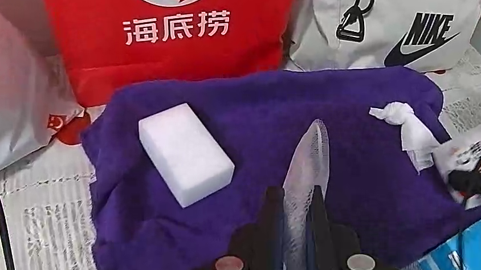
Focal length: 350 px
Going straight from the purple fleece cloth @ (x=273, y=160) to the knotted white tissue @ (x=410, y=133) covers 6 inches.
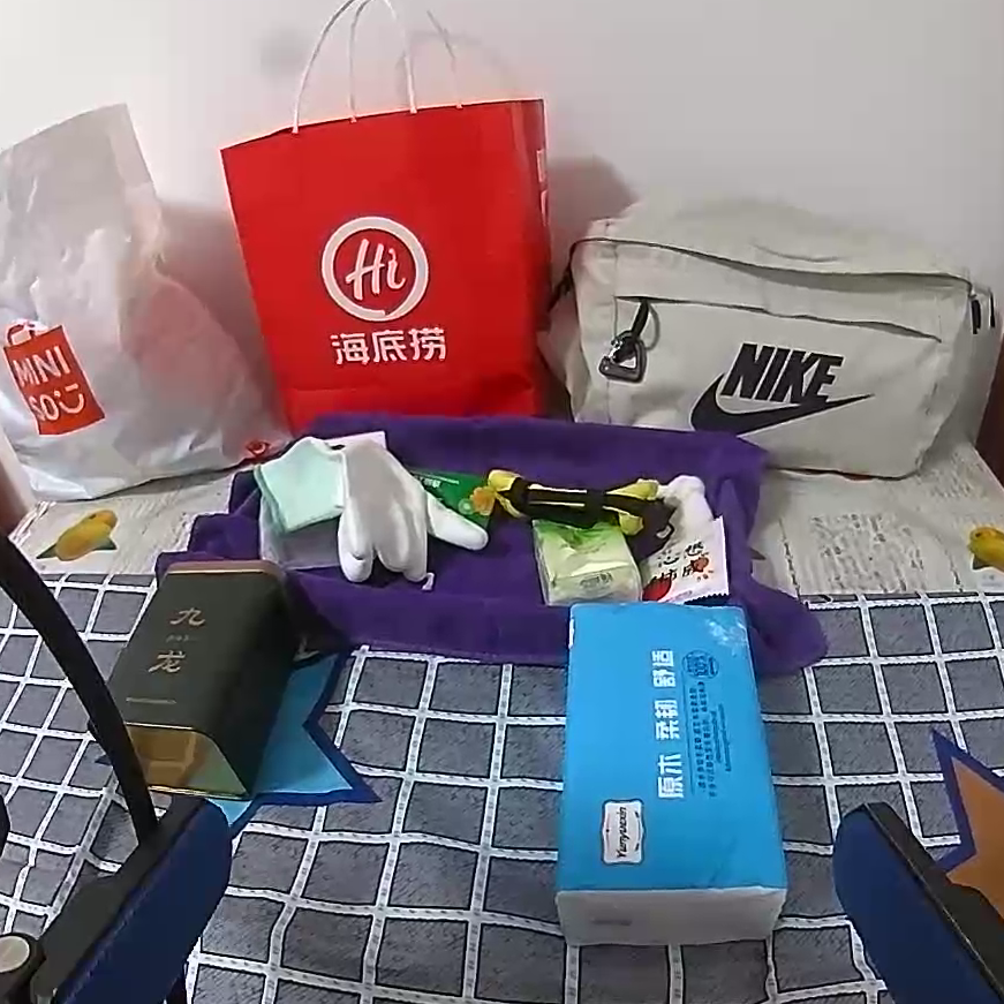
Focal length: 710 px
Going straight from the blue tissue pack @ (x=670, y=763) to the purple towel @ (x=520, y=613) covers 5 inches.
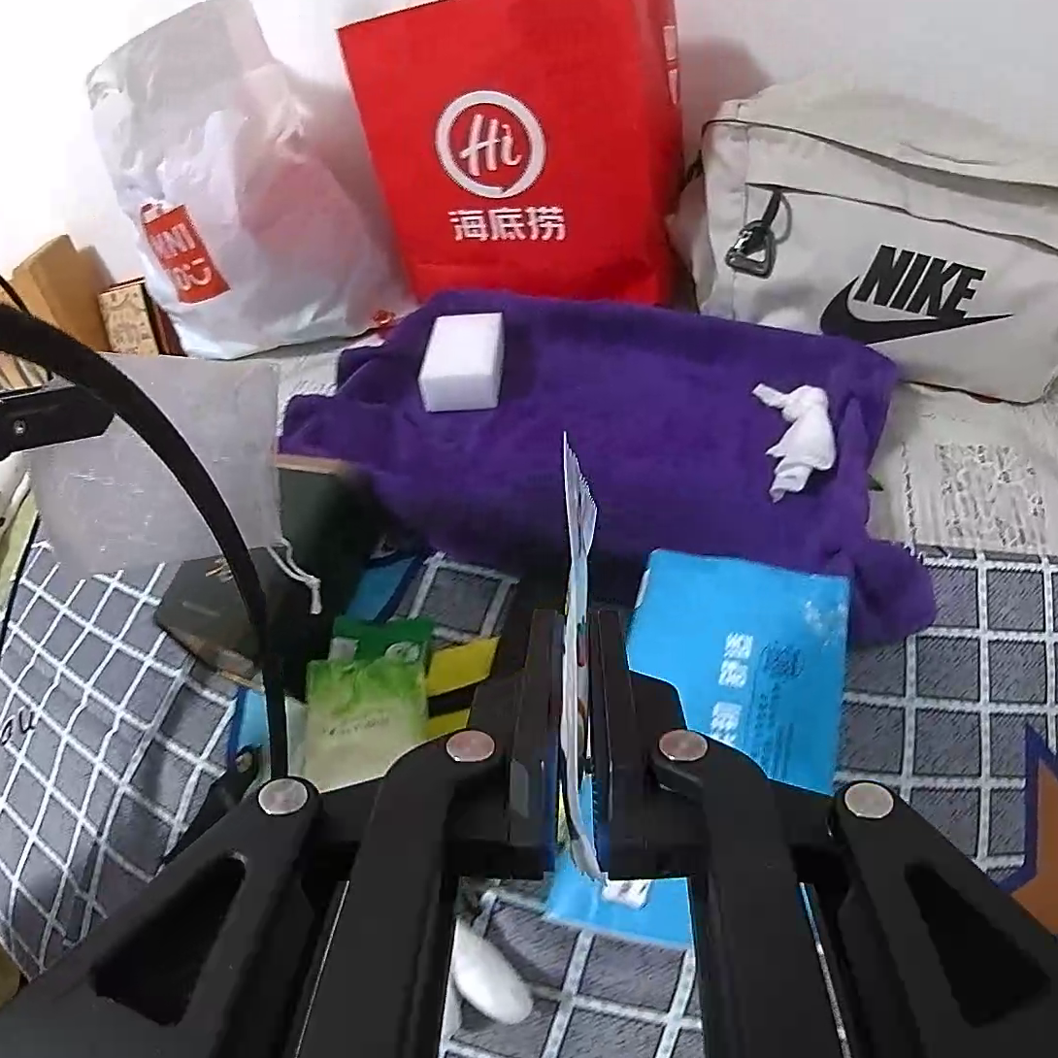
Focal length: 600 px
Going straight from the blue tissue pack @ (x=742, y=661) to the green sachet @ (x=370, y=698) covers 6 inches.
